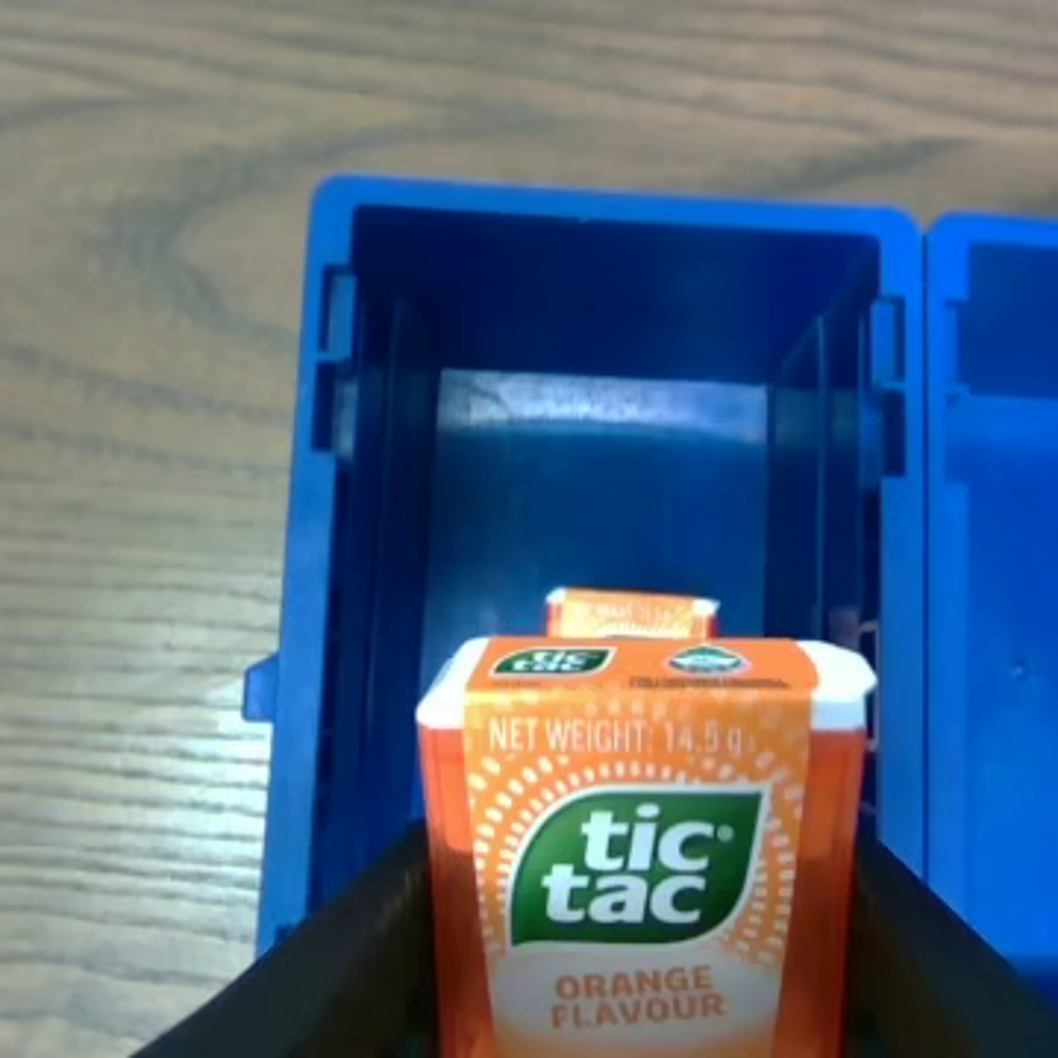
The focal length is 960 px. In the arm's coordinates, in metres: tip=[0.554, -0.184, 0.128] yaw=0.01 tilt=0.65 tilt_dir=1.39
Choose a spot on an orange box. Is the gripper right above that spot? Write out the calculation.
Orange box: at (648, 836)
Going straight down, the gripper lands at: (622, 884)
Error right in the image ≈ 0.000 m
Error up in the image ≈ 0.008 m
Image right, in the arm's axes = (cos(yaw), sin(yaw)) = (cos(0.01), sin(0.01)) = (1.000, 0.010)
Image up, in the arm's axes = (-sin(yaw), cos(yaw)) = (-0.010, 1.000)
Move = error right × image right + error up × image up = 0.000 × (1.000, 0.010) + 0.008 × (-0.010, 1.000) = (0.000, 0.008) m
New position = tip + move = (0.554, -0.184) + (0.000, 0.008) = (0.554, -0.176) m
Length of the move = √(0.000² + 0.008²) = 0.008 m
Lined up (within 0.02 m)? 0.008 < 0.02, so yes
